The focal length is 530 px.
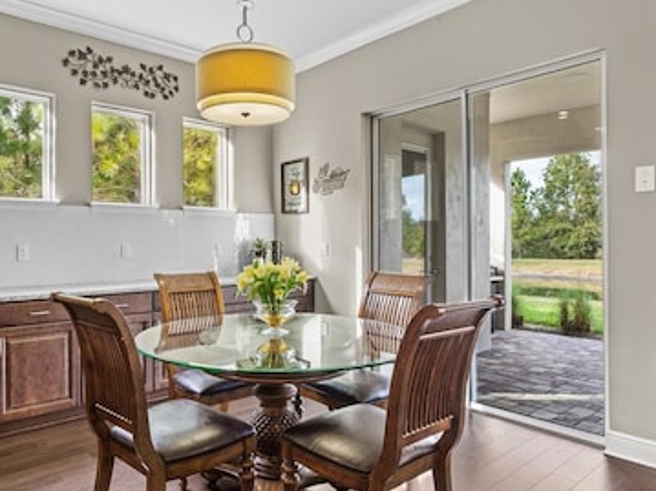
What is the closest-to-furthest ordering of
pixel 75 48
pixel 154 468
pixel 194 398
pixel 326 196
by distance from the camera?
pixel 154 468
pixel 194 398
pixel 75 48
pixel 326 196

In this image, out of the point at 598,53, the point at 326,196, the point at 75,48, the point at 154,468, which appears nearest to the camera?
the point at 154,468

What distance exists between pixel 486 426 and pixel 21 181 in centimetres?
356

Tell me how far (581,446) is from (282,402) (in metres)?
1.89

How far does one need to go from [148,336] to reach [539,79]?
2.79 meters

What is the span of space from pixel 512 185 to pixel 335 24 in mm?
1785

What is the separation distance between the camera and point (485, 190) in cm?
387

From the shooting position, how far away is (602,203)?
3.22 meters

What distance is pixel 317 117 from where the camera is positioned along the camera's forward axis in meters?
4.82

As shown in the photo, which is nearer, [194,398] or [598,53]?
[194,398]

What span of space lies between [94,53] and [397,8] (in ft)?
7.55

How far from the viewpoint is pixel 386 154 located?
4460 millimetres

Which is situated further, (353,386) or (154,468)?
(353,386)

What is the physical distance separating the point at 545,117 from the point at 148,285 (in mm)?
2834

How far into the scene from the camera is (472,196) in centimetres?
381

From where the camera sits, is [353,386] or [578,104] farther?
[578,104]

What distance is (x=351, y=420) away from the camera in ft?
6.65

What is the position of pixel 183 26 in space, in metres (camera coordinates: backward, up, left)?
(-3.98, 1.69, 1.13)

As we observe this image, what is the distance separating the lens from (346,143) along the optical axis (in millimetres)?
4549

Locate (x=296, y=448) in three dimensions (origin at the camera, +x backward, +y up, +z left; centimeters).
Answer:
(-191, -73, 12)

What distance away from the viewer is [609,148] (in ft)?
10.2

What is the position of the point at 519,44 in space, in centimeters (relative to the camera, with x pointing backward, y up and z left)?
(-343, 123, -114)

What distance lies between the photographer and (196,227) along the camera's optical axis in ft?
15.0
